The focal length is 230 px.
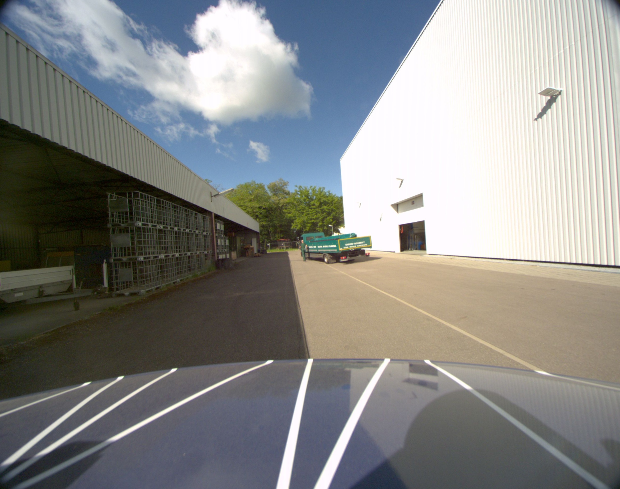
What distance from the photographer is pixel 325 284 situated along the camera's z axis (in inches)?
355

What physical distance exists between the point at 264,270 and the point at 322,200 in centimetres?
3993

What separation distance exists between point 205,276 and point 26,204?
10.9 metres

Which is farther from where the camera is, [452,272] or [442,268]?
[442,268]

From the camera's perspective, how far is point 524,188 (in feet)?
29.5

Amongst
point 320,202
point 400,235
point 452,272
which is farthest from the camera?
point 320,202

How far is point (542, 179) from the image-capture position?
27.3 ft

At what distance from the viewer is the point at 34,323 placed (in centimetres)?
553

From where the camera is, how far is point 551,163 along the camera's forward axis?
26.2 ft

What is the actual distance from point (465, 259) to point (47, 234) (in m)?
29.4

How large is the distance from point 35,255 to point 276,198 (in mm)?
44395

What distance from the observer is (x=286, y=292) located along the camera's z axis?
7.86 meters

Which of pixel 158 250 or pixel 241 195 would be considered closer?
pixel 158 250

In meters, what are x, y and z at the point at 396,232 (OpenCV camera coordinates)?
(7.81, -1.07, 20.52)

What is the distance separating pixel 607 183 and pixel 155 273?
1490 centimetres

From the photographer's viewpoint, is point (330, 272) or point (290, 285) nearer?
point (290, 285)

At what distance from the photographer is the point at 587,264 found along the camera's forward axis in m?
7.22

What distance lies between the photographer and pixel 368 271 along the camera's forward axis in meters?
12.1

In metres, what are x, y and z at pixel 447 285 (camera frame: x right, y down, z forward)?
(4.51, 1.33, 7.45)

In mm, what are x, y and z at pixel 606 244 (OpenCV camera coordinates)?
(8868, -5, 6758)

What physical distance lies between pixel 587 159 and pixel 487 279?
4.69 metres

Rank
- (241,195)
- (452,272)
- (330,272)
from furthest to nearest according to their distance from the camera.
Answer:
(241,195)
(330,272)
(452,272)

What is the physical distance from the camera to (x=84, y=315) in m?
5.98
